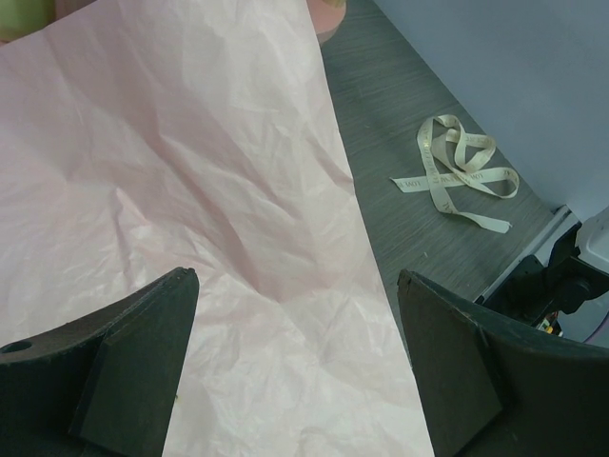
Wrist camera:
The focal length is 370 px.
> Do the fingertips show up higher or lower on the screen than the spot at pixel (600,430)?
Higher.
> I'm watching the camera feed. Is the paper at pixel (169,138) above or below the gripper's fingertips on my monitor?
Above.
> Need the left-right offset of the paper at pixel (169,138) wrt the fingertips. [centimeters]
12.5cm left.
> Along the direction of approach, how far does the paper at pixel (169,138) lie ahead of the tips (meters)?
Roughly 0.216m.
